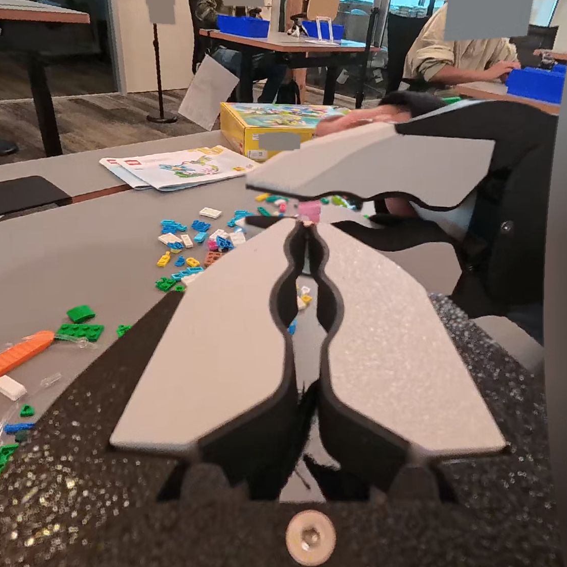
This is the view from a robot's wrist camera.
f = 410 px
Can you see whether the spot at pixel [230, 73] or the tabletop seen at [4, 294] is farther from the camera?
Answer:
the spot at pixel [230, 73]
Can you see whether the spot at pixel [296, 92] or the spot at pixel [205, 286] is farther from the camera?
Answer:
the spot at pixel [296, 92]
Can you see whether the spot at pixel [343, 23] or the spot at pixel [89, 209] is farther from the camera?
Answer:
the spot at pixel [343, 23]
Can you see whether the spot at pixel [175, 180] or the spot at pixel [471, 309] is farther from the camera?
Answer:
the spot at pixel [175, 180]
